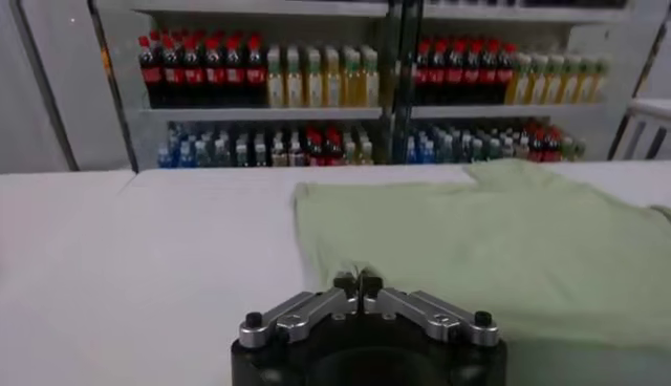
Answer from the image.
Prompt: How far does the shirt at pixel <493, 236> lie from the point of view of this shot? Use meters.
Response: Around 0.482 meters

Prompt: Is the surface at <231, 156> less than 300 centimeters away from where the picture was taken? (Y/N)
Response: Y

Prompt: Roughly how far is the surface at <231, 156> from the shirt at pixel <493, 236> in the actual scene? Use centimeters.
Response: Around 112.1 centimeters

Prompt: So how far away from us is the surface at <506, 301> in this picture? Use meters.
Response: Around 0.374 meters

